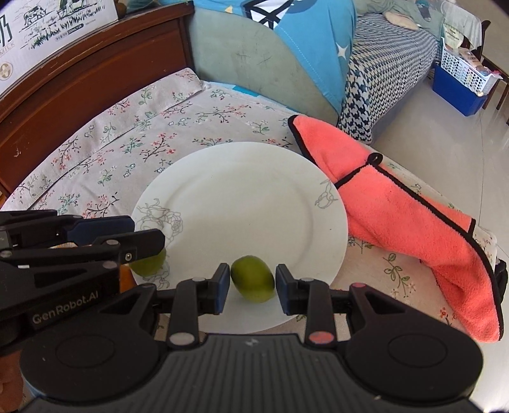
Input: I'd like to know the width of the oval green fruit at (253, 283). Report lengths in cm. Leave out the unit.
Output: 2.3
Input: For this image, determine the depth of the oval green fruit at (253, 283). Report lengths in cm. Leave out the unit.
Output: 13.4
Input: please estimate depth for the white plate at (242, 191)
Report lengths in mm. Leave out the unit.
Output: 243
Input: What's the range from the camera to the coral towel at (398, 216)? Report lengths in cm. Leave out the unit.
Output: 18.8
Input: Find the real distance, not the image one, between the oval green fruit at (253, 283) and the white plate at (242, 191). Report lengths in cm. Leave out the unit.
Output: 12.7
